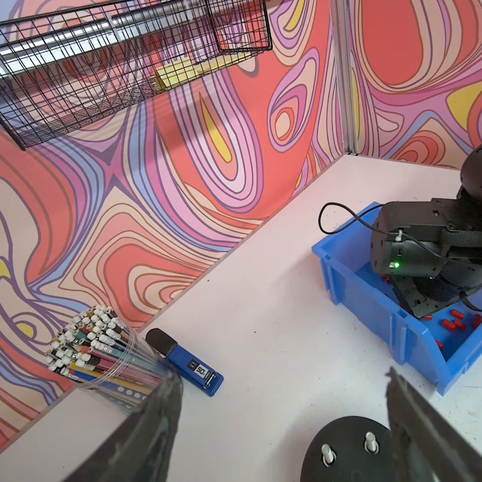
remaining end effector advance to the smooth blue plastic bin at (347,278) (metres): 0.265
measured fingertip distance to the black cap at (160,340) (metres): 0.436
